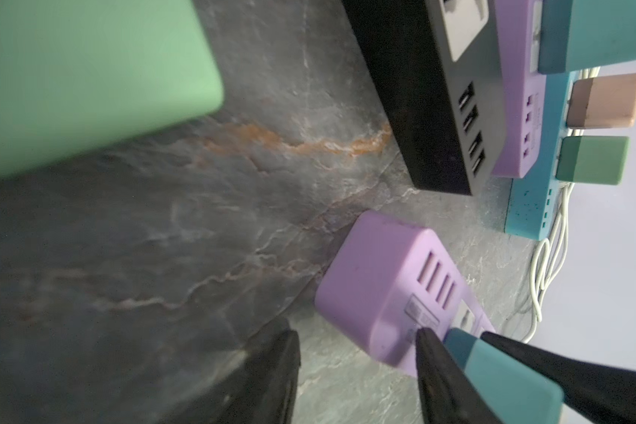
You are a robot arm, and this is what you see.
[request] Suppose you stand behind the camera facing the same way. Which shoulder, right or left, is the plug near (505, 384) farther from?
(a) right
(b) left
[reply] b
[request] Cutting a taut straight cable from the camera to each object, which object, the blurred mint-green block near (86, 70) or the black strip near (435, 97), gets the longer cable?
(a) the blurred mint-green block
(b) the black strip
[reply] b
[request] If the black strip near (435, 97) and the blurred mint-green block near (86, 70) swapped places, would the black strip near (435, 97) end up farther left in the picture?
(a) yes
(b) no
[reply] a
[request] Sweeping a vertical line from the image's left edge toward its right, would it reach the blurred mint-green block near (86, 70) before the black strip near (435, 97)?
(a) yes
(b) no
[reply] a
